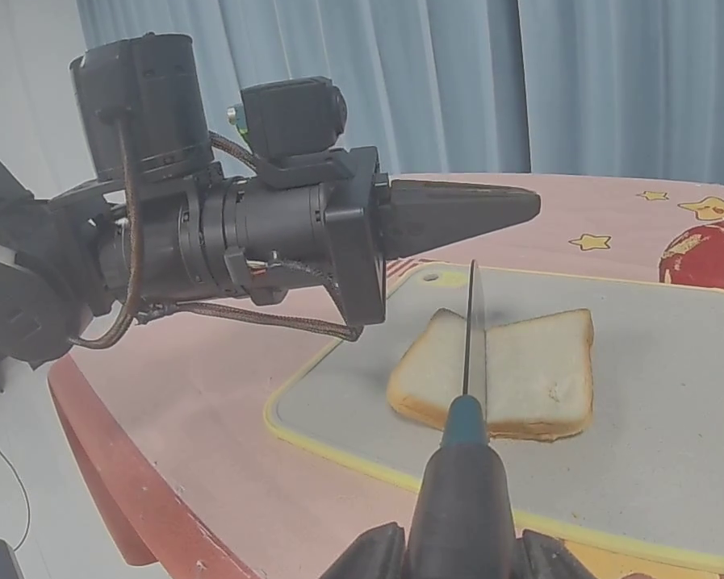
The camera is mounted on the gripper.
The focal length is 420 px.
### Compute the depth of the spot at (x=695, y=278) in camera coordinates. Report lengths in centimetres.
24.0

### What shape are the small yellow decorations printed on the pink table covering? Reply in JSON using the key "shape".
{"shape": "star"}

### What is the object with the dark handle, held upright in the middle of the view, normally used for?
It is normally used for cutting food.

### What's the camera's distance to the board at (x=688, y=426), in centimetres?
14.2

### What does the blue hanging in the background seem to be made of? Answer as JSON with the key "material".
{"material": "fabric"}

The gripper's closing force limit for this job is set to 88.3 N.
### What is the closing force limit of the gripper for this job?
The gripper's closing force limit is 88.3 N.

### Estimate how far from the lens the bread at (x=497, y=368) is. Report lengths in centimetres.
20.5

